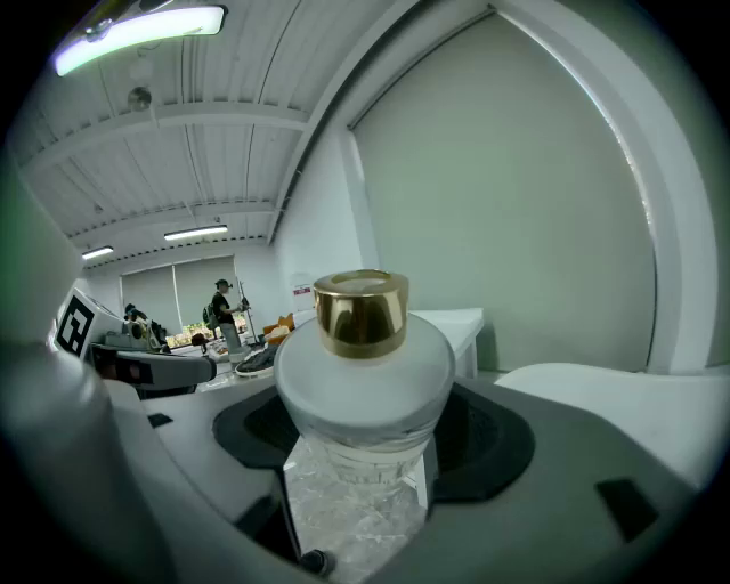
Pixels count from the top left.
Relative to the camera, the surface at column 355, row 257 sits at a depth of 137.4 centimeters.
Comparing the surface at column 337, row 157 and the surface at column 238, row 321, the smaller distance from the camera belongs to the surface at column 337, row 157.
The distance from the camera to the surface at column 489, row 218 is 72.2 centimeters.
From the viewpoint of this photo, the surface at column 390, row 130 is 106.4 centimeters away.
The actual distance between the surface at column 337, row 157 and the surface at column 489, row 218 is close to 141.2 centimeters.
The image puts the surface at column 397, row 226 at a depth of 119.4 centimeters.
